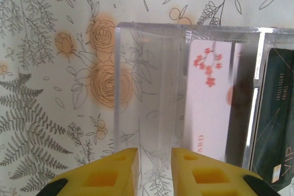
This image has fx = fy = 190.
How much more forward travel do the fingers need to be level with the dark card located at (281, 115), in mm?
20mm

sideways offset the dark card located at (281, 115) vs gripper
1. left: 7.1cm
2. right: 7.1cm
2

